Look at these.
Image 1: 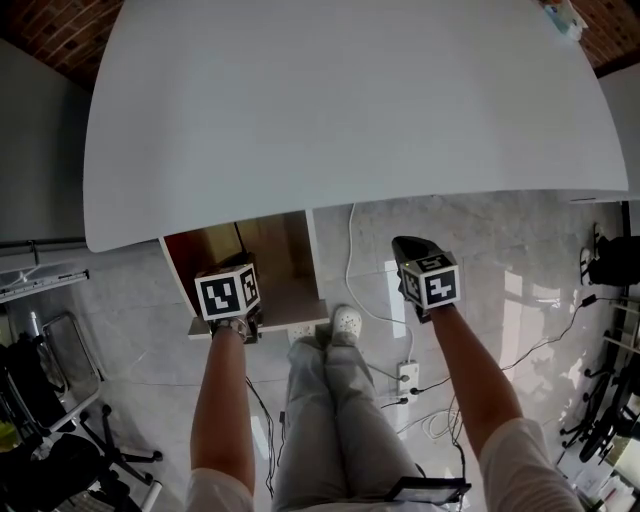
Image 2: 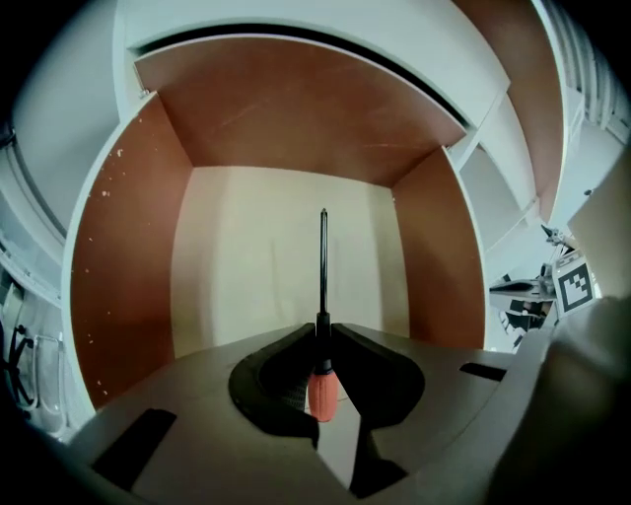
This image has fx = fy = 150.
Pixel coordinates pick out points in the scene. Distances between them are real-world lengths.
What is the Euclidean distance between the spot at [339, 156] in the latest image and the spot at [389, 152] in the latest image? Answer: 5.8 centimeters.
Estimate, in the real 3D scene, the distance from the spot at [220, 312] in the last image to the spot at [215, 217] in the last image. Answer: 9.2 centimeters.
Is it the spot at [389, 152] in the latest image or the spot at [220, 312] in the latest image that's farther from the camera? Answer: The spot at [389, 152] in the latest image.
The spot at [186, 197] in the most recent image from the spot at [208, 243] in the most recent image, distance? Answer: 6.1 centimeters.
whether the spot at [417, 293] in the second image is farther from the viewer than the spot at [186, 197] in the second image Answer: Yes.
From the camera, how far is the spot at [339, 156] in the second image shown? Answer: 14.9 centimeters.
